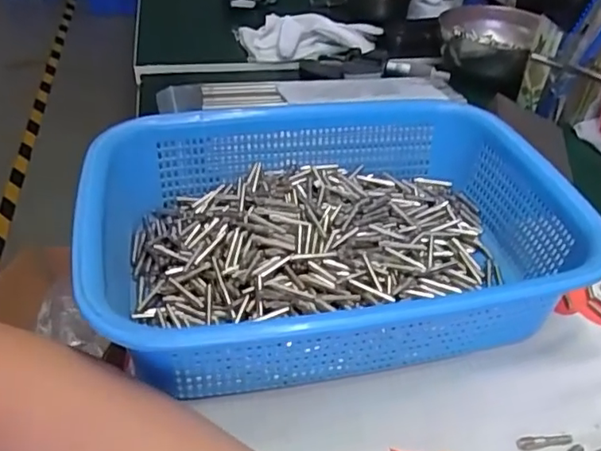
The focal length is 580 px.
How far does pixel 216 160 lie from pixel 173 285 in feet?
0.356

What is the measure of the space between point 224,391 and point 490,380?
0.480ft

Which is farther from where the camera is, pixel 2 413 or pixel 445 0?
pixel 445 0

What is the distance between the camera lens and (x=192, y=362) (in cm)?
27.5

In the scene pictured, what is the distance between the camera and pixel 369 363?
0.312 meters

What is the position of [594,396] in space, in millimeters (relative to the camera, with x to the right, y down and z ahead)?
(164, 95, 314)

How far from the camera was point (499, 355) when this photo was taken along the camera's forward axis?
33.4 cm

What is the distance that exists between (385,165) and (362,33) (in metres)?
0.298

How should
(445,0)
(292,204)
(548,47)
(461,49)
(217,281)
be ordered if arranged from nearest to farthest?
(217,281), (292,204), (548,47), (461,49), (445,0)

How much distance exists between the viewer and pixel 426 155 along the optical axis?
450mm

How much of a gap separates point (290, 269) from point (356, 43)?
1.297 ft

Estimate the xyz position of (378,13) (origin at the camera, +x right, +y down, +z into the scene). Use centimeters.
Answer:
(10.1, -27.7, 75.5)

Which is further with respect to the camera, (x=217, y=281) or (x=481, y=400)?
(x=217, y=281)

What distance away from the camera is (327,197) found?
1.320 feet

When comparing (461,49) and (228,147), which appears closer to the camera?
(228,147)

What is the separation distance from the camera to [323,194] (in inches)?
15.89

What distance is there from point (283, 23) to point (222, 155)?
31.5 centimetres

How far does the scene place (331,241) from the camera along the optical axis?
371 millimetres

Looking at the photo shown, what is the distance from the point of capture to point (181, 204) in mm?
413

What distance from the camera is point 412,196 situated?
423mm

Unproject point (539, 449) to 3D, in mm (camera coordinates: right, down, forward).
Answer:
(122, 114, 288)

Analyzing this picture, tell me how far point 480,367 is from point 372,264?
0.291 ft

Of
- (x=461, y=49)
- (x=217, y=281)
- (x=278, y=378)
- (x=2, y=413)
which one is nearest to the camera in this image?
(x=2, y=413)
